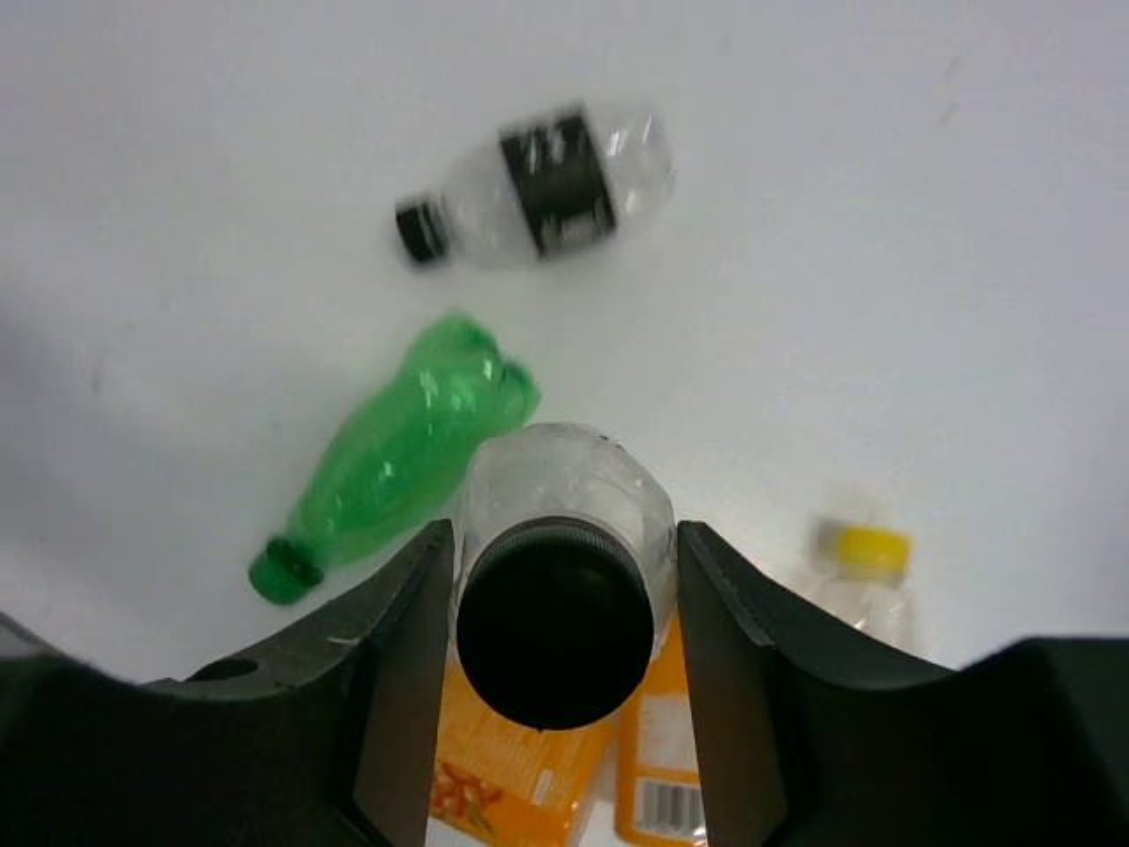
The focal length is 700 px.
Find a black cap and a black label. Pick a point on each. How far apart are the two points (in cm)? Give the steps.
Black cap: at (554, 627), depth: about 10.3 cm
Black label: at (554, 166), depth: about 30.9 cm
Gap in the image plane: about 14.6 cm
Depth gap = 30.9 - 10.3 = 20.6 cm
Distance = sqrt(gap in the image plane^2 + depth gap^2) = sqrt(14.6^2 + 20.6^2) = 25.2 cm
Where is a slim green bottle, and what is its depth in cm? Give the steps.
Pixel: (401, 450)
Edges: (258, 592), (498, 352)
Apparent span = sqrt((498 - 258)^2 + (592 - 352)^2) = 339 px
Physical span: about 15.3 cm
Distance from the camera = focal length * physical span / apparent span = 700 * 15.3 / 339 = 31.6 cm
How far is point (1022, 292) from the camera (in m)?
0.369
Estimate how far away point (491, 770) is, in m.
0.266
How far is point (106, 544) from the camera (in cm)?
33.7
